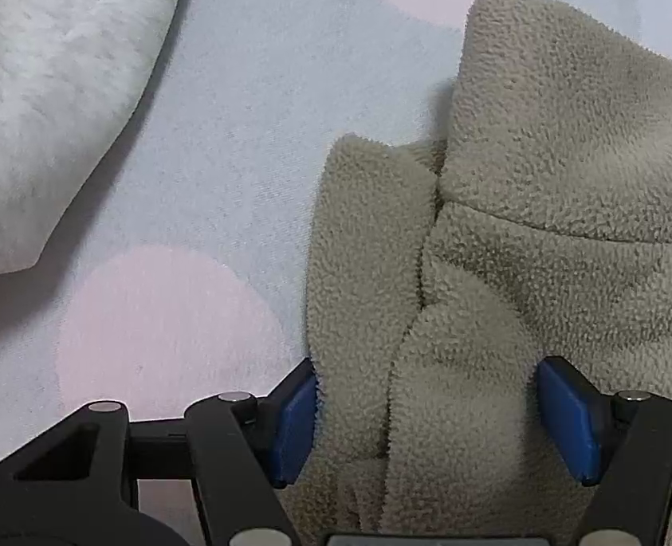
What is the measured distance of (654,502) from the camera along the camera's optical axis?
6.5cm

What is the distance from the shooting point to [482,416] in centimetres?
13.2

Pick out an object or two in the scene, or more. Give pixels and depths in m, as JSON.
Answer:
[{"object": "beige fleece garment", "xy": [632, 240], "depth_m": 0.131}]

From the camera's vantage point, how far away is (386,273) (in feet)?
0.483

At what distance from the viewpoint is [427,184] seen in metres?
0.151

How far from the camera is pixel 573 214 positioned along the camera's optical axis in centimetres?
13.4

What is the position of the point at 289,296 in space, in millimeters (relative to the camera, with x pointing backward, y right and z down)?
(-166, -13, 6)

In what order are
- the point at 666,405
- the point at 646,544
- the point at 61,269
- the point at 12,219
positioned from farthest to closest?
the point at 61,269 → the point at 12,219 → the point at 666,405 → the point at 646,544

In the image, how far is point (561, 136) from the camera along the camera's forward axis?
0.448 ft

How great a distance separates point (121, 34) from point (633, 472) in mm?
163

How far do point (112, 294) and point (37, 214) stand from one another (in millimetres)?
33

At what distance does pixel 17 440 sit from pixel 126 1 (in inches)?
5.10

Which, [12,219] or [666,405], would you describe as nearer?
[666,405]

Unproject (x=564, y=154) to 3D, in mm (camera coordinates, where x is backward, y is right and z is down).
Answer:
(-136, 56, -29)

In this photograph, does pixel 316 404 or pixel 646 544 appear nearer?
pixel 646 544

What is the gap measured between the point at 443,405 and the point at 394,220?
0.157 ft

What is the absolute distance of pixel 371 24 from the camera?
0.609 feet

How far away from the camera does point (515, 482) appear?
0.131m
